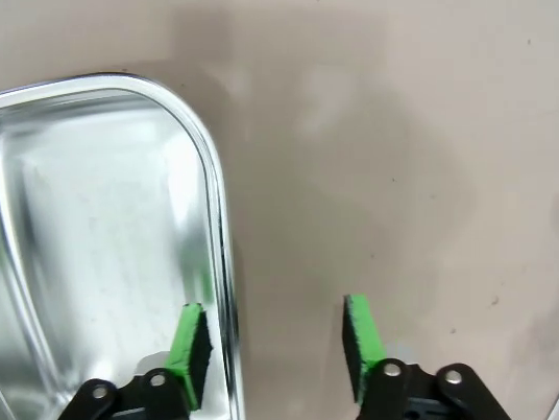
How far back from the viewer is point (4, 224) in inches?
5.81

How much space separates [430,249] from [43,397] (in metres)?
0.224

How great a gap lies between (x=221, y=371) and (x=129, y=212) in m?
0.087

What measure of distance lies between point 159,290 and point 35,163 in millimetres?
79

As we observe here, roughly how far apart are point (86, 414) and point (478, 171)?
0.164 meters

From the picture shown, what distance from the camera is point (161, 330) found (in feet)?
0.541

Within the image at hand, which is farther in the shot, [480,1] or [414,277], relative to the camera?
[414,277]

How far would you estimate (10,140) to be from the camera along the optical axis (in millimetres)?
135

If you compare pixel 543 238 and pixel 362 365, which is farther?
pixel 543 238

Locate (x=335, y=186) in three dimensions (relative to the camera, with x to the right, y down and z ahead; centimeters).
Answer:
(2.2, -0.9, 14.7)

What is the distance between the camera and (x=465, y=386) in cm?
8.7

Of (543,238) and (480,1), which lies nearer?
(480,1)

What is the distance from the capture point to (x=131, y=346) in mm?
168

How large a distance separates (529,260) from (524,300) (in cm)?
2.3

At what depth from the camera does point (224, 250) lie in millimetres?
142

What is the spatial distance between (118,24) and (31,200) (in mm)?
84

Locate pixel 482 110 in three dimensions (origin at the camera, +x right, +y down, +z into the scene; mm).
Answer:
(83, -42, 137)

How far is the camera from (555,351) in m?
0.179

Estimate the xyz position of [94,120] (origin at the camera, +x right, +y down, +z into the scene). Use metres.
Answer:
(-0.073, -0.036, 0.136)

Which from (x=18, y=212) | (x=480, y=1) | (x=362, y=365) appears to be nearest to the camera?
(x=362, y=365)

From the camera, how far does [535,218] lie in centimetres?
15.2

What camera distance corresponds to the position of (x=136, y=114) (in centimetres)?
13.6

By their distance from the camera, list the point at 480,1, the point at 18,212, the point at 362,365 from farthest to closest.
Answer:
the point at 18,212, the point at 480,1, the point at 362,365
